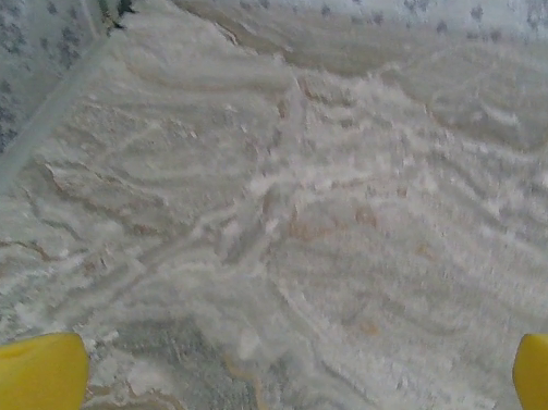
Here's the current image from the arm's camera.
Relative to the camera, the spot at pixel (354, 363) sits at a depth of 8.8 inches.
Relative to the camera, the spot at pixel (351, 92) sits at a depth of 13.7 inches.
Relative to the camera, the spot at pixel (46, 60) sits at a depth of 15.8 inches.
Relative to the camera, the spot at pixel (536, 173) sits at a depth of 11.8 inches.
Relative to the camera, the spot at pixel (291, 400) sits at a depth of 8.4 inches.
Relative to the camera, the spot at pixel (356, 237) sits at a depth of 10.6 inches.
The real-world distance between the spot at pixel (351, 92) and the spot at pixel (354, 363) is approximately 8.5 inches.
